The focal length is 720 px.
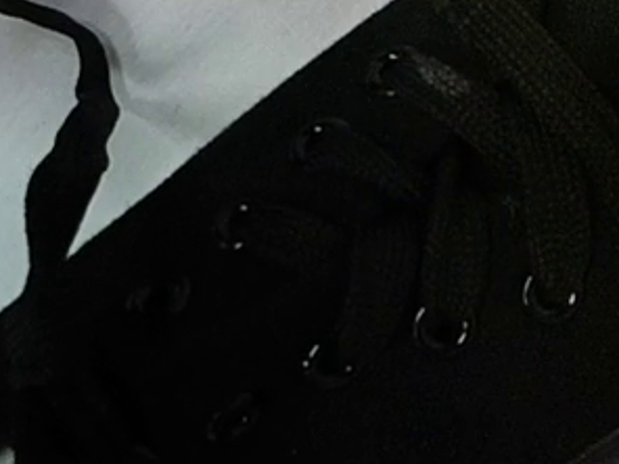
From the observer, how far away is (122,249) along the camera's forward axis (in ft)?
0.34

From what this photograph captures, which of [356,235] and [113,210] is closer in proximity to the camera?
[356,235]

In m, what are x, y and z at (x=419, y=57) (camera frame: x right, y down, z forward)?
(0.016, -0.025, 0.103)

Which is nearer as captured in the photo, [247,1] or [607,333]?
[607,333]

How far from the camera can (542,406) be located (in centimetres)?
9.5

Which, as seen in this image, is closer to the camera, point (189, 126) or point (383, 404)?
point (383, 404)

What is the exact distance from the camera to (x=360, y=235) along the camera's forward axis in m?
0.10

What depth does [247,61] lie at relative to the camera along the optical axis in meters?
0.17

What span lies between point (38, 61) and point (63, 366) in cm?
12.3

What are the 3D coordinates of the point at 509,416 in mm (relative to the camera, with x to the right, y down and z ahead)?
(28, 25, 96)

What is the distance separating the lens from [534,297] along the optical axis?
3.80 inches

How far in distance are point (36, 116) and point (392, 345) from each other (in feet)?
0.43

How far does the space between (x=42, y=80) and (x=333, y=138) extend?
0.388ft

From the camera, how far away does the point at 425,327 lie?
9.8 centimetres

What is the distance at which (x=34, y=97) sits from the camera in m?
0.19

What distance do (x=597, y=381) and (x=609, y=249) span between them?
18 mm

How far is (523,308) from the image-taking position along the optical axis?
0.10 meters

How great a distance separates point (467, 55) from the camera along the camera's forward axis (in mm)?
101

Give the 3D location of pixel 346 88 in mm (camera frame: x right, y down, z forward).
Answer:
(6, -21, 106)

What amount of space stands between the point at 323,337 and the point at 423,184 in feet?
0.08

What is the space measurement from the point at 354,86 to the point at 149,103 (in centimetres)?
8.3
